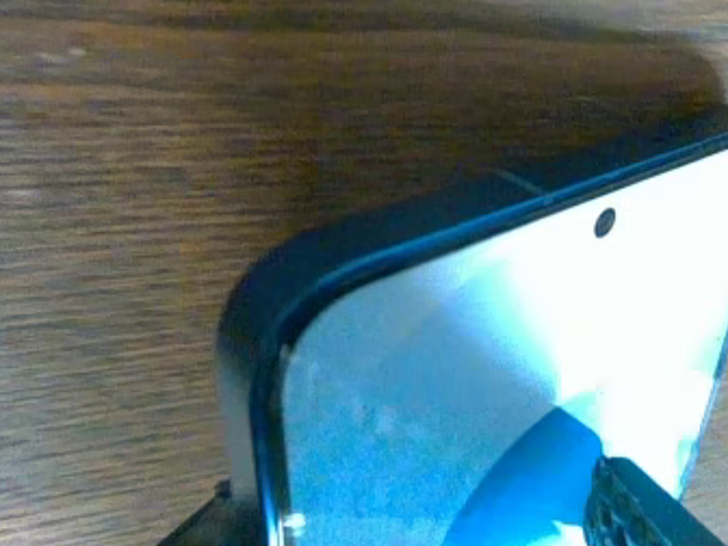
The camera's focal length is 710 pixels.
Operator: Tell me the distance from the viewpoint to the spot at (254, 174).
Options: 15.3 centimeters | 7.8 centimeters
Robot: 7.8 centimeters
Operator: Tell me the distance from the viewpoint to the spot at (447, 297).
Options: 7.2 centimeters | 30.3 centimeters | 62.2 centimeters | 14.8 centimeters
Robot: 7.2 centimeters
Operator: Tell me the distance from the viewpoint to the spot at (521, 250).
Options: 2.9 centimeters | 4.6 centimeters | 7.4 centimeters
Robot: 7.4 centimeters
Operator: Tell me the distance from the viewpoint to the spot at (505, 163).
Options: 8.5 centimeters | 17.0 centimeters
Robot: 8.5 centimeters
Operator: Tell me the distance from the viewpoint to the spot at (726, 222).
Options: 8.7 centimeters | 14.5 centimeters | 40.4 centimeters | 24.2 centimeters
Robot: 8.7 centimeters
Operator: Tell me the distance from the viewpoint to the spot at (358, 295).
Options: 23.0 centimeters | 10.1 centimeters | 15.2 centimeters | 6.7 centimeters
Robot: 6.7 centimeters
